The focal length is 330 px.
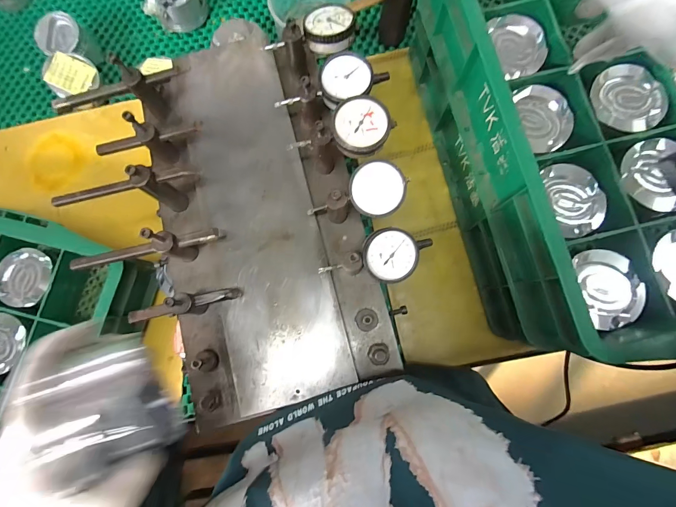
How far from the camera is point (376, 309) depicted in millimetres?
353

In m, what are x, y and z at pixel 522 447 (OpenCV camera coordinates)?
(0.098, 0.103, 0.177)

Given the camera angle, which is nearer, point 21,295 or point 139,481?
point 139,481

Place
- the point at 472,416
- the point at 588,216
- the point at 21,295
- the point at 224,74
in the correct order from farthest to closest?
the point at 21,295
the point at 224,74
the point at 588,216
the point at 472,416

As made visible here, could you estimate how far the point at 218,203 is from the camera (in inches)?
14.56

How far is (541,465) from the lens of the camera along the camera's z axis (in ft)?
0.544

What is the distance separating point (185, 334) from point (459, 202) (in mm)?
426

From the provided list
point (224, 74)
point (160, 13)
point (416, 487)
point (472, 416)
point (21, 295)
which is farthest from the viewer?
point (160, 13)

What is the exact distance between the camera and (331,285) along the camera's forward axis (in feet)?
1.158

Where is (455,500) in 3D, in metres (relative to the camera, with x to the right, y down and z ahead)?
(0.058, 0.122, 0.163)

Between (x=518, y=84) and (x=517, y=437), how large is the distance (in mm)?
376

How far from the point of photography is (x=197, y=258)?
368 mm

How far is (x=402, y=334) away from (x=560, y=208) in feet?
0.840

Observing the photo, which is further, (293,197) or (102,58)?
(102,58)

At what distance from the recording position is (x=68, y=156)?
1.827ft

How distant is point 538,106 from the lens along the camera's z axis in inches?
15.11

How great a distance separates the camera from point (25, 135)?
0.557 m

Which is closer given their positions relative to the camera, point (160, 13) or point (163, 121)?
point (163, 121)

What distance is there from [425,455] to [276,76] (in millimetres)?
413

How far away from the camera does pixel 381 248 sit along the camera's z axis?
1.090ft

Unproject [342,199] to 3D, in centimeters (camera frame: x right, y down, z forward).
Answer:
(0.4, -5.3, 32.4)

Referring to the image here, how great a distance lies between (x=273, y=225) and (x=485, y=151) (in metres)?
0.272

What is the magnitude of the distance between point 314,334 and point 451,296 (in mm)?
265
